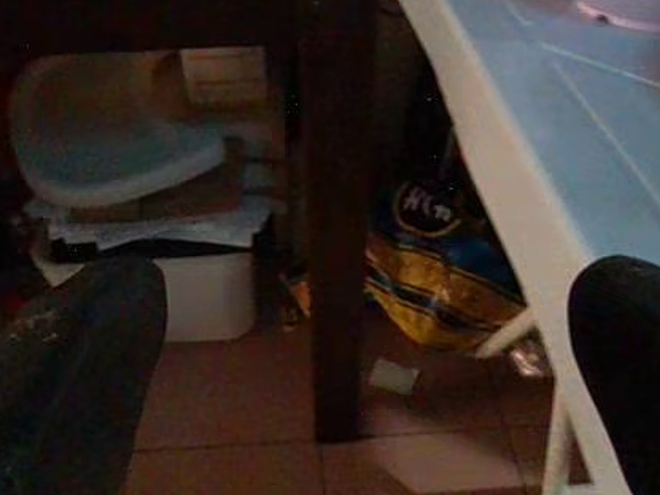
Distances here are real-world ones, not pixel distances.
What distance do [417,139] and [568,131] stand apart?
0.747 meters

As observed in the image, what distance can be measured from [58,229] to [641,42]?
29.91 inches

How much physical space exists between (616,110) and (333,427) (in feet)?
2.273

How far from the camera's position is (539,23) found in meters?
0.304

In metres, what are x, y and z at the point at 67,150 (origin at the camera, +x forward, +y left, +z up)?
(0.896, 0.364, 0.134)

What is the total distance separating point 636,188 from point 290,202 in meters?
0.705

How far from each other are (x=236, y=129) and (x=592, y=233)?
2.590 ft

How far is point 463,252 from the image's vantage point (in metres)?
0.843

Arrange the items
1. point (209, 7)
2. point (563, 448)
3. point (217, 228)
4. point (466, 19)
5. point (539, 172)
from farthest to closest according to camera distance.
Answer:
point (217, 228) > point (563, 448) > point (209, 7) > point (466, 19) > point (539, 172)

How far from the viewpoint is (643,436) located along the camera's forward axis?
0.268 feet

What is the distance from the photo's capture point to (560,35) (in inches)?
11.53

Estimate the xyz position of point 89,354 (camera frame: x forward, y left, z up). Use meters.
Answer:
(0.072, 0.027, -0.012)

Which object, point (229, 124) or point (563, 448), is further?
point (229, 124)

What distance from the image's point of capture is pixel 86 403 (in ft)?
0.234

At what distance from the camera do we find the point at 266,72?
0.956m

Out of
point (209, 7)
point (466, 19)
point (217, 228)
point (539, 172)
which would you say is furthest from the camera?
point (217, 228)

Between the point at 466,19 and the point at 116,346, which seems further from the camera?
the point at 466,19

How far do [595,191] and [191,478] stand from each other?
0.764 m

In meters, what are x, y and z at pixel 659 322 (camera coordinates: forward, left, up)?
(0.078, -0.040, -0.009)

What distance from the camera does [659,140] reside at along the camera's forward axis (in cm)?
22.9

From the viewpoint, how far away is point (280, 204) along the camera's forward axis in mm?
890

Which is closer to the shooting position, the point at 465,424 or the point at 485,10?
the point at 485,10

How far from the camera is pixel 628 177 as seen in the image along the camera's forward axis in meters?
0.213
